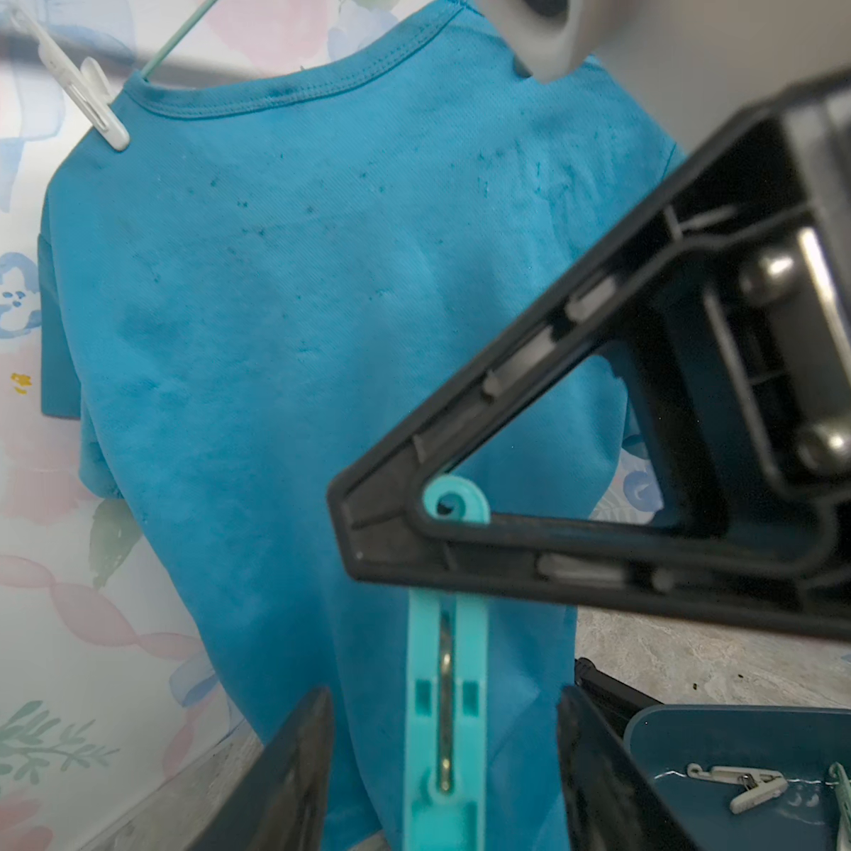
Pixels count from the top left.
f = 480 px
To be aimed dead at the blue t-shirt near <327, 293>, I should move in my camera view up.
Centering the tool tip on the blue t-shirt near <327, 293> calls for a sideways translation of 2.8 inches to the left.
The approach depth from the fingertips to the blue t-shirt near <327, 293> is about 9.2 inches.
